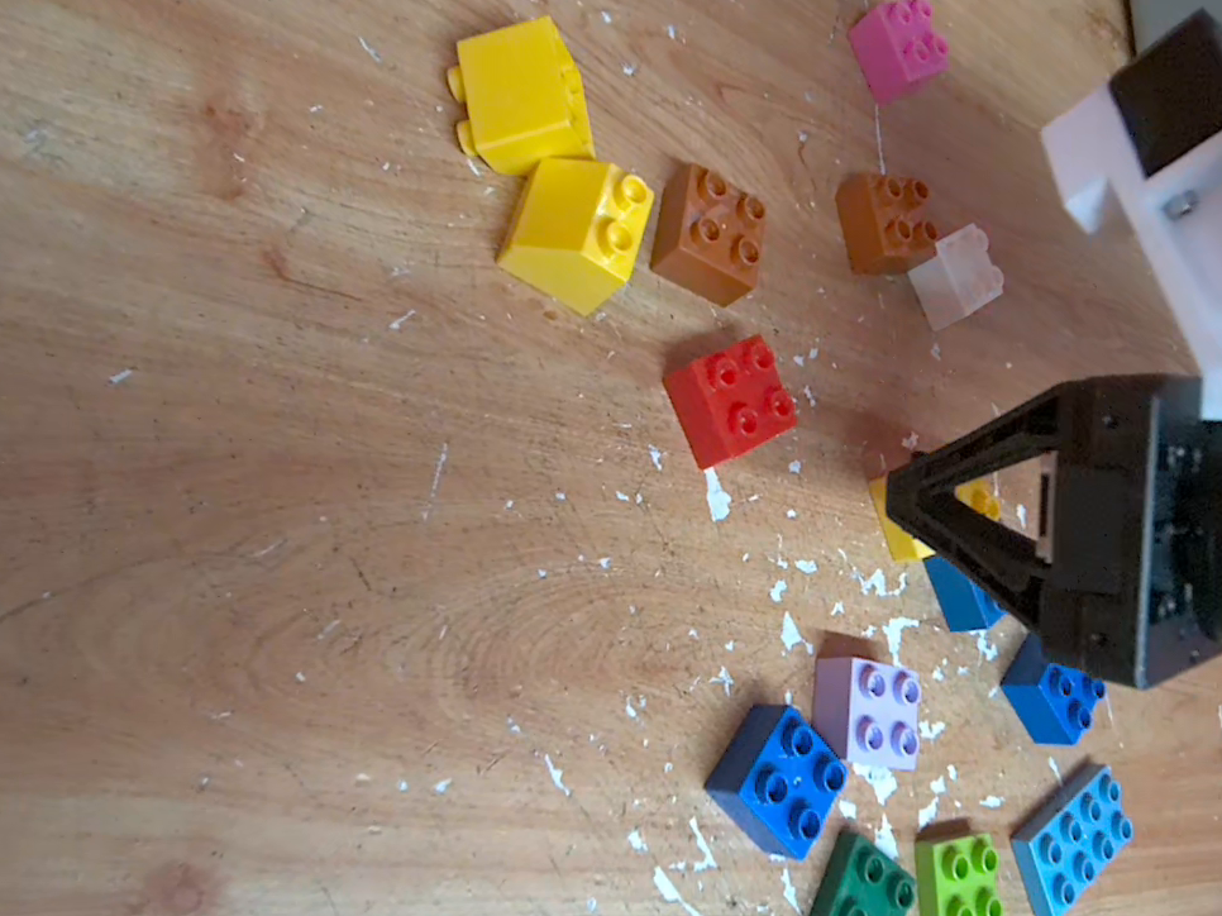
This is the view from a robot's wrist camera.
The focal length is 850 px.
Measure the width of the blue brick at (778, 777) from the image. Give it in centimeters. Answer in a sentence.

The width of the blue brick at (778, 777) is 3.8 cm.

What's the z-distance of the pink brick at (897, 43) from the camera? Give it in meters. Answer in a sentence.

In camera coordinates, the pink brick at (897, 43) has a depth of 0.358 m.

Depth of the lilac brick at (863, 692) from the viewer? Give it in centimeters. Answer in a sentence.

The estimated depth of the lilac brick at (863, 692) from the camera is 28.5 cm.

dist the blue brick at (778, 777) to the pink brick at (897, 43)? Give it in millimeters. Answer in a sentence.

The distance separating the blue brick at (778, 777) and the pink brick at (897, 43) is roughly 283 mm.

